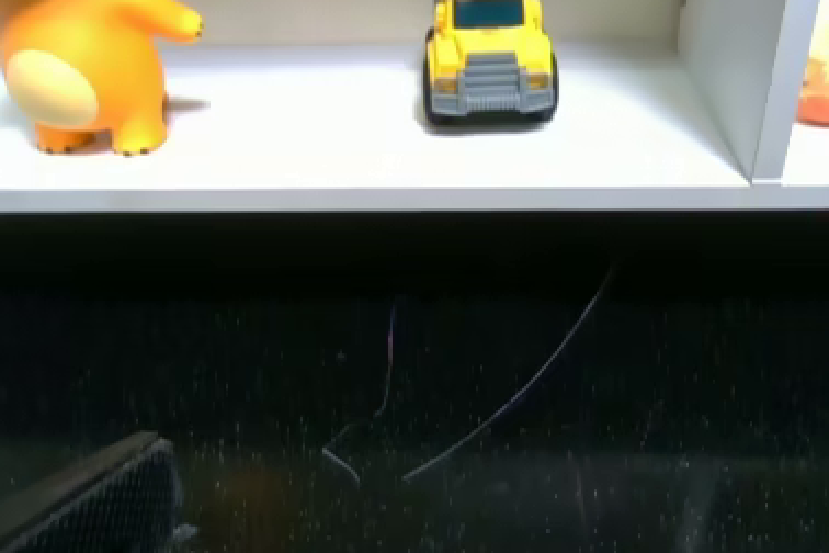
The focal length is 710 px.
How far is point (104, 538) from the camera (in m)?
0.083
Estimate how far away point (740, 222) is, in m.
0.461
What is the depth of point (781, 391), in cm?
32.8
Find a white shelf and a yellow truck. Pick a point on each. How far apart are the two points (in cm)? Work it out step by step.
White shelf: pixel (294, 143), depth ≈ 33.1 cm
Yellow truck: pixel (490, 36), depth ≈ 32.0 cm
Gap across the image ≈ 10.2 cm
Depth gap = 33.1 - 32.0 = 1.1 cm
Distance = sqrt(gap across the image^2 + depth gap^2) = sqrt(10.2^2 + 1.1^2) = 10.3 cm
